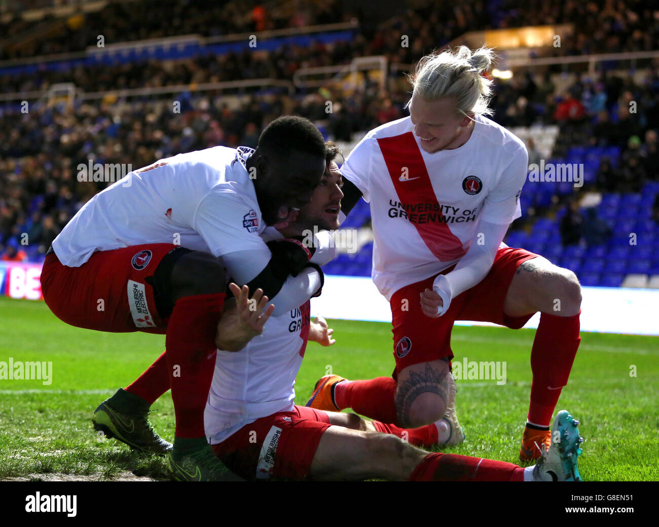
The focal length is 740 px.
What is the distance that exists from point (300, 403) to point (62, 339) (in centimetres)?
593

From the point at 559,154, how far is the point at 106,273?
14.1 meters

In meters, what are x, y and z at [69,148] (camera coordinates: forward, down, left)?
(23.88, -3.70, 8.35)

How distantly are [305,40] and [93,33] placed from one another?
11.3 metres

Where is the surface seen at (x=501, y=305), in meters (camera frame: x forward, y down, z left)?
(4.16, 0.24, -0.97)

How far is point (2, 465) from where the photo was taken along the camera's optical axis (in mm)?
3525

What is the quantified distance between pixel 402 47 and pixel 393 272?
60.6ft

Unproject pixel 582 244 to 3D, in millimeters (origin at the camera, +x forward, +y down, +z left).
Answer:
(14352, -372, -4884)

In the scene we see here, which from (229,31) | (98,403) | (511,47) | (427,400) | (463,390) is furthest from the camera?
(229,31)

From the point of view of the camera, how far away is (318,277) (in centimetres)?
346

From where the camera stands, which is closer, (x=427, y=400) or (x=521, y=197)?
(x=427, y=400)

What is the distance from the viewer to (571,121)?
16188mm

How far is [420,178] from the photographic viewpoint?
434 centimetres

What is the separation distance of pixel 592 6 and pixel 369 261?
31.9 feet

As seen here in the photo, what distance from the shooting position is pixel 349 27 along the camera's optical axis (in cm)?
2461

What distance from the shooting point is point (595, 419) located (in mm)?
5363

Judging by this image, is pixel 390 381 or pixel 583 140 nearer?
pixel 390 381

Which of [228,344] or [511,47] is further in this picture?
[511,47]

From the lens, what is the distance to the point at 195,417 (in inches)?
125

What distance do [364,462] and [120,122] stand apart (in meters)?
22.9

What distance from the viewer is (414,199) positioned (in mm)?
4363

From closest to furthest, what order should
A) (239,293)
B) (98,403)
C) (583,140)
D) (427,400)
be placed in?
1. (239,293)
2. (427,400)
3. (98,403)
4. (583,140)

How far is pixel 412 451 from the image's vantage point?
3002 mm
